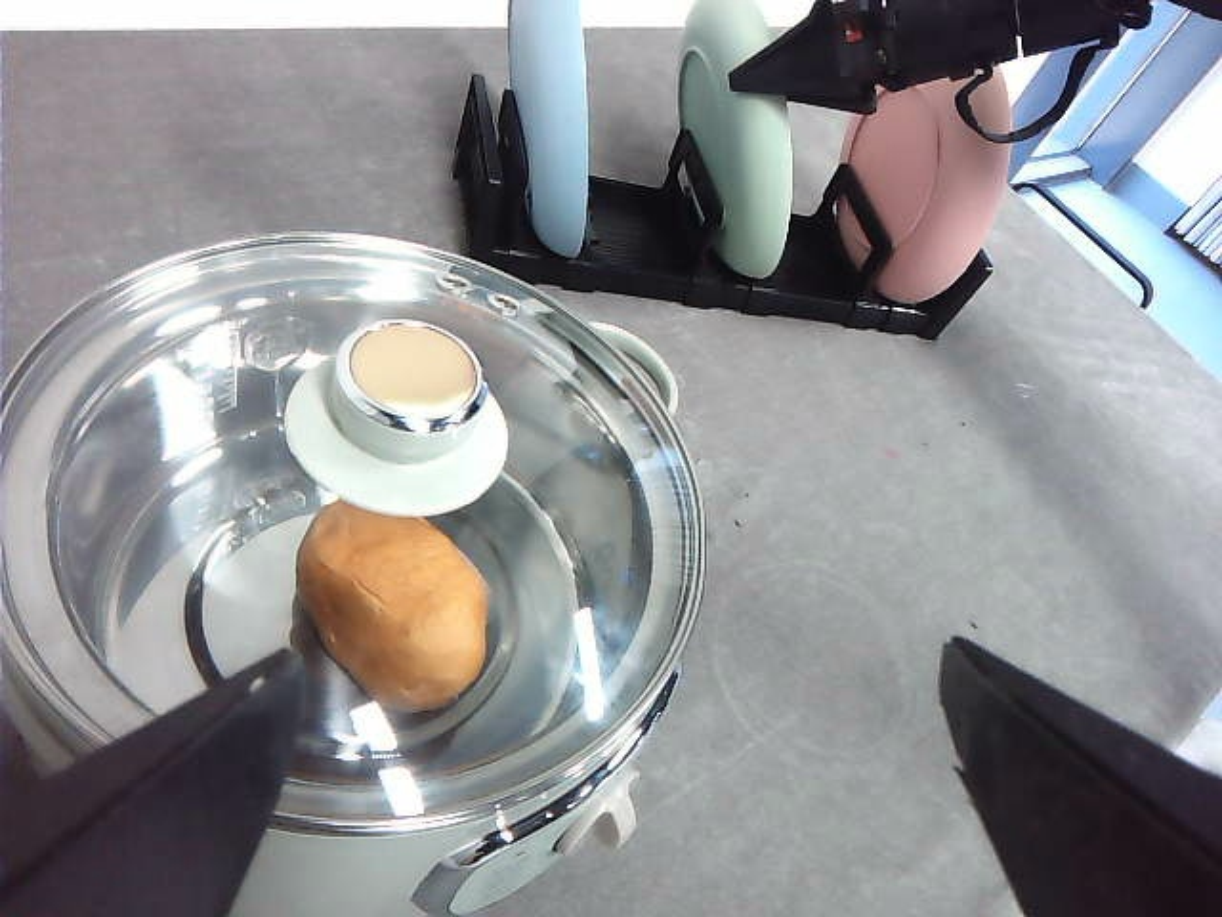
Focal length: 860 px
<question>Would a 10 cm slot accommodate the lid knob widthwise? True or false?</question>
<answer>true</answer>
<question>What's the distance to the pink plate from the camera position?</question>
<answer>approximately 63.1 cm</answer>
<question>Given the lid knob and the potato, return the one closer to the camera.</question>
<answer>the lid knob</answer>
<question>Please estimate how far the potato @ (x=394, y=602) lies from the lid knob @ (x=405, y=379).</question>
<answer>approximately 9.9 cm</answer>
